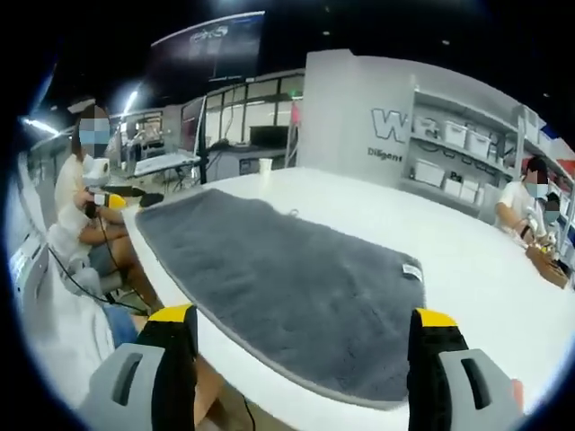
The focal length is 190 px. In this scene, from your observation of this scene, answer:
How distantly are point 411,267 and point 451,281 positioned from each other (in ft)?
0.37

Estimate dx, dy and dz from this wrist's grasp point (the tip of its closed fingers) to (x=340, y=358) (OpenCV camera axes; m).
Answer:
(0.038, 0.096, 0.042)

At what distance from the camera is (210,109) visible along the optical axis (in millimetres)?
4531

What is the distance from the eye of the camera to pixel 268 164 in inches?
37.45

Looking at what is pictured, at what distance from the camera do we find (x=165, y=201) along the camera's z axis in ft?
1.81

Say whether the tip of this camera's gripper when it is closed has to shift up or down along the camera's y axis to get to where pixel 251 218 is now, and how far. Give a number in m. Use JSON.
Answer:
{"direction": "up", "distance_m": 0.068}

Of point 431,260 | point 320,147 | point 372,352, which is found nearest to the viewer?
point 372,352

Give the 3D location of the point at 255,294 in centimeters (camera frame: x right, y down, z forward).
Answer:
(-5.8, 10.0, 25.2)

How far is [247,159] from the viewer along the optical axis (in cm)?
236.5

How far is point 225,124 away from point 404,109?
4328 mm

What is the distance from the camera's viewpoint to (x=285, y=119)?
3.50m

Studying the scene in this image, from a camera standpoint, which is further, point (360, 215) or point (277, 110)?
point (277, 110)

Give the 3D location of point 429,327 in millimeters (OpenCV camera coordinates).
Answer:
(67, 52, 67)

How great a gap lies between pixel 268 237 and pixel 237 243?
0.07m

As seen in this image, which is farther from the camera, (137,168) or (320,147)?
(320,147)

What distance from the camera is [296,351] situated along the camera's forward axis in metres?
0.18

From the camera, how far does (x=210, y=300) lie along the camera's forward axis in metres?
0.23

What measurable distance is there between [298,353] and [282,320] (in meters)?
0.05

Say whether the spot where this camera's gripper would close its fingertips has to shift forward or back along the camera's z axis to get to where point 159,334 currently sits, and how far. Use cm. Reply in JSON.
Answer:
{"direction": "back", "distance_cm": 6.2}

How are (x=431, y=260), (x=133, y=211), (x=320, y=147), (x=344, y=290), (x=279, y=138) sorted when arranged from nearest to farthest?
(x=344, y=290), (x=431, y=260), (x=133, y=211), (x=320, y=147), (x=279, y=138)

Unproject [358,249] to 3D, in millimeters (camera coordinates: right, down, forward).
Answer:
(130, 54, 386)

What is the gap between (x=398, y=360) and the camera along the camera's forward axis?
0.16 metres

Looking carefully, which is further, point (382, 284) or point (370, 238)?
point (370, 238)

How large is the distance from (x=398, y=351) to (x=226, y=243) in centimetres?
34.1

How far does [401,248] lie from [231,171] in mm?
2337

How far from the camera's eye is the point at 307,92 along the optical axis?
8.169ft

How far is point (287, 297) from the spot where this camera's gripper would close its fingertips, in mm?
136
